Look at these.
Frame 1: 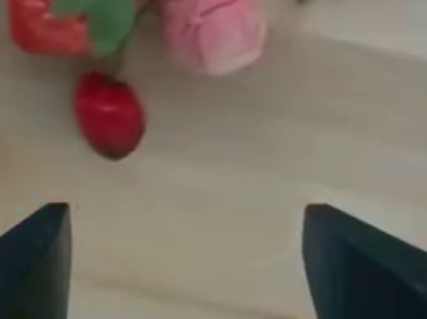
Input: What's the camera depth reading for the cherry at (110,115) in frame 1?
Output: Approximately 15.0 cm
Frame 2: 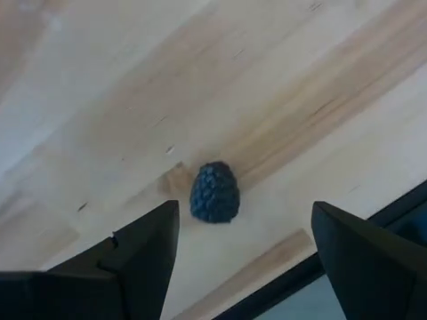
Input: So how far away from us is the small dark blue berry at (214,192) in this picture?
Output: Approximately 12.1 cm
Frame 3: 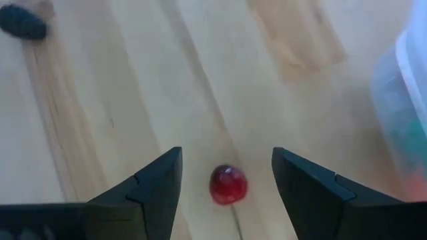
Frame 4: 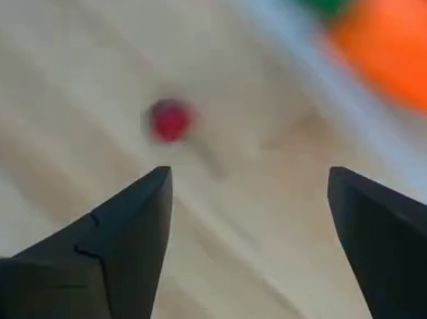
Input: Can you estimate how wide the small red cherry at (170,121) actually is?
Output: Approximately 2.3 cm
